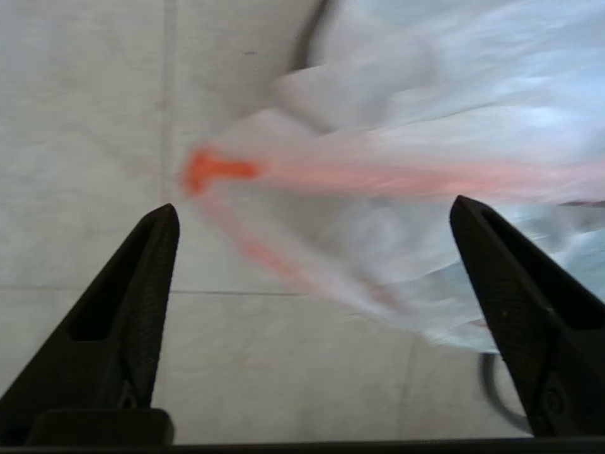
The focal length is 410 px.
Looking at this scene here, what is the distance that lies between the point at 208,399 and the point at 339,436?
0.18 meters

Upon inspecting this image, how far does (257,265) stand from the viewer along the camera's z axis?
45.7 cm

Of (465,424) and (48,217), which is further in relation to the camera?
(465,424)

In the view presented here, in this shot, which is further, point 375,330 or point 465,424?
point 465,424

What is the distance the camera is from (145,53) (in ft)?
1.26

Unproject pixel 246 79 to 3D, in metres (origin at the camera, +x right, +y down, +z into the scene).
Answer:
(-0.056, -0.147, 0.406)

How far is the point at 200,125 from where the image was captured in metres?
0.41

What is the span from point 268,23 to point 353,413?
1.540ft

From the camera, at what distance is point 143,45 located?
0.38m

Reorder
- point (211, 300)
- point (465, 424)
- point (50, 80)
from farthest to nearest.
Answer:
point (465, 424), point (211, 300), point (50, 80)

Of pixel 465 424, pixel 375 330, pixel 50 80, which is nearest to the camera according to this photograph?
pixel 50 80

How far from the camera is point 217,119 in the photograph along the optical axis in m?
0.41

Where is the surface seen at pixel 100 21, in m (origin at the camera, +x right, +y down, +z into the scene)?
(-0.187, -0.191, 0.369)

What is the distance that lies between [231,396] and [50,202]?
0.971ft

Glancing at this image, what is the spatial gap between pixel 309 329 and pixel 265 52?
0.31 metres

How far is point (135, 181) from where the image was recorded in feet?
1.33

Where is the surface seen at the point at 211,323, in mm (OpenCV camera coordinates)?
(-104, 108, 456)

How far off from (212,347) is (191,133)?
9.39 inches

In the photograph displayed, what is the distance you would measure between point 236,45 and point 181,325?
301 mm

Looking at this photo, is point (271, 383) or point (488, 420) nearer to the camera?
point (271, 383)

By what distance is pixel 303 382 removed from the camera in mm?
497

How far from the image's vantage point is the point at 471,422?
0.59 metres

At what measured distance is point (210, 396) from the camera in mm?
478
